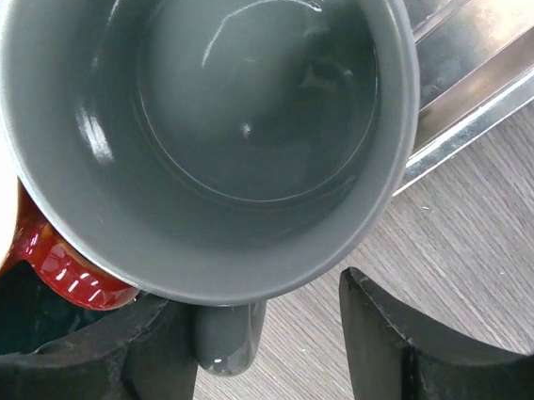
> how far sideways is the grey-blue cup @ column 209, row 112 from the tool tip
0.9 inches left
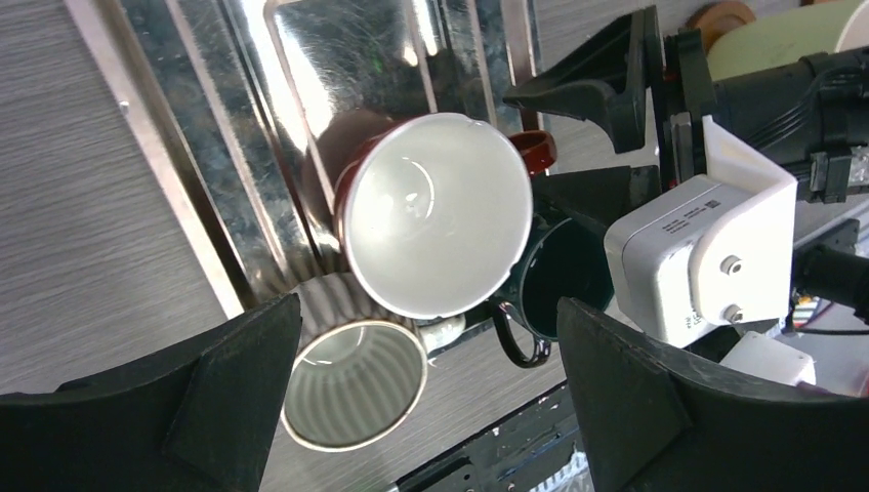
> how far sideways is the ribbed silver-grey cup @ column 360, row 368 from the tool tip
1.9 inches left
